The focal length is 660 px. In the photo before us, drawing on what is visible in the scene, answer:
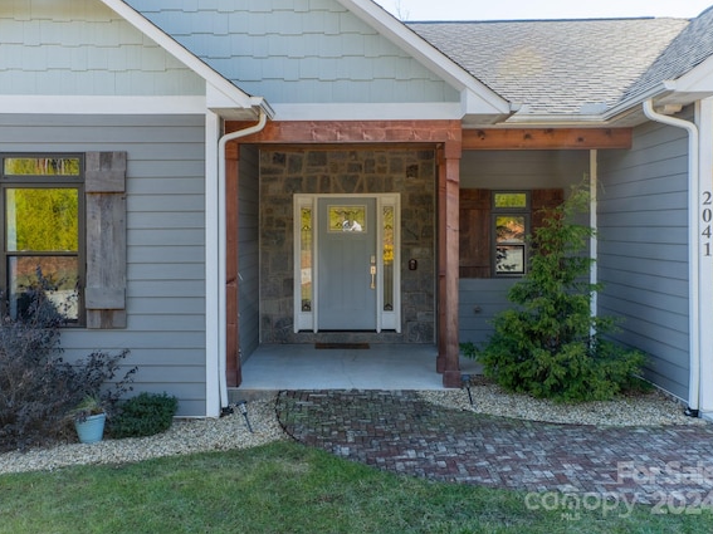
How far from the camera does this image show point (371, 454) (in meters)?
4.75

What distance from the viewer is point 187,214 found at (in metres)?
5.76

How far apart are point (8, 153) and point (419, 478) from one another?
14.4 ft

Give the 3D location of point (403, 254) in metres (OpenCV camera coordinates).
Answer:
(0.63, -0.17, 8.90)

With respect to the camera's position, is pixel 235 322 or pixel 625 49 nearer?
pixel 235 322

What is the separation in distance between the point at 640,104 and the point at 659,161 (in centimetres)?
73

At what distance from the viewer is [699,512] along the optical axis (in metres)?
3.80

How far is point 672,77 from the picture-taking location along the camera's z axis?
5.58m

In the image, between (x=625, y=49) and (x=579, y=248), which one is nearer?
(x=579, y=248)

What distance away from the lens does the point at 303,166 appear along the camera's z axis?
8778 mm

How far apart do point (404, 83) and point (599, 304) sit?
3.70 meters

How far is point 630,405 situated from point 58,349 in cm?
513

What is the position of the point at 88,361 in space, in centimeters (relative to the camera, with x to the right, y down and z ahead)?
(-234, 82, 570)

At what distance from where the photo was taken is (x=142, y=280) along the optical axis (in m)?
5.76

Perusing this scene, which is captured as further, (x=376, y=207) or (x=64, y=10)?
(x=376, y=207)

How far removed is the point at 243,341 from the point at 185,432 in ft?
6.78

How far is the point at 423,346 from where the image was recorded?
8.74 m

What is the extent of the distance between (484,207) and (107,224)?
4640 millimetres

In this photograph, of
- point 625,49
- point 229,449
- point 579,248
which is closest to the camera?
point 229,449

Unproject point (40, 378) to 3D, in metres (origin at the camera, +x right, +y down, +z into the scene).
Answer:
(-2.45, 0.87, 5.05)

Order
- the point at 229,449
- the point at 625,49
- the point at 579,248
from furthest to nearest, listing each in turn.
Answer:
1. the point at 625,49
2. the point at 579,248
3. the point at 229,449

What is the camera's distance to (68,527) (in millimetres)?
3602

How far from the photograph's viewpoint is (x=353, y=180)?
8805 mm
